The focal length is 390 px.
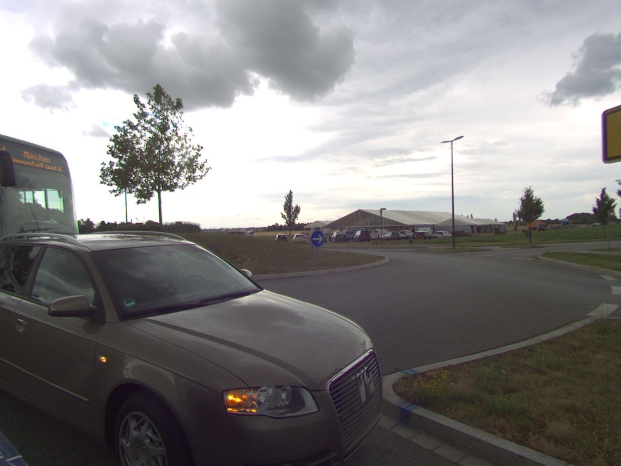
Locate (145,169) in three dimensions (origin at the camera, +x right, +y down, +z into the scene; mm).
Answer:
(-8002, -3006, 18282)

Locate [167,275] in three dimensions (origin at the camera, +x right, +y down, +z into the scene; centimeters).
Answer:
(-152, 43, 401)

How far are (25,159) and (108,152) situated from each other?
1493cm

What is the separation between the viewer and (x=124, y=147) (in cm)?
1876

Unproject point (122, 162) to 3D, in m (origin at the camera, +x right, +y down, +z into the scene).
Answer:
(-9.98, -3.60, 19.95)

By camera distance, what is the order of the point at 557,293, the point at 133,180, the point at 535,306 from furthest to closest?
the point at 133,180, the point at 557,293, the point at 535,306

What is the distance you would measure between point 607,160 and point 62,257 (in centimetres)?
471

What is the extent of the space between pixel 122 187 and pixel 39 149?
45.5 ft

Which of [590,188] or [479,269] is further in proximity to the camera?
[479,269]

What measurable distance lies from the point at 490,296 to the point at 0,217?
9.50 metres

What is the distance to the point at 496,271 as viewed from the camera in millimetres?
13318

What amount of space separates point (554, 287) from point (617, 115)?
7.11 meters

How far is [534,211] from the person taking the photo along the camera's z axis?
42.6 metres

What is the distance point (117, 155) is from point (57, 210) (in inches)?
563

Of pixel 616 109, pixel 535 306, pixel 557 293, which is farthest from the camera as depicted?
pixel 557 293

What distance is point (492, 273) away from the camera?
12.8 m

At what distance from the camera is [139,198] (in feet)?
71.8

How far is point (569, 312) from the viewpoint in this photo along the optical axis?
6.75 m

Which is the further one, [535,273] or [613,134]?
[535,273]

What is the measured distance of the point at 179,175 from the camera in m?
19.9

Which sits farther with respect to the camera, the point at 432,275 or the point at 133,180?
the point at 133,180

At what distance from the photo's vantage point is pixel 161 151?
756 inches

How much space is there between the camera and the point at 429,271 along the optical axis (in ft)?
44.2
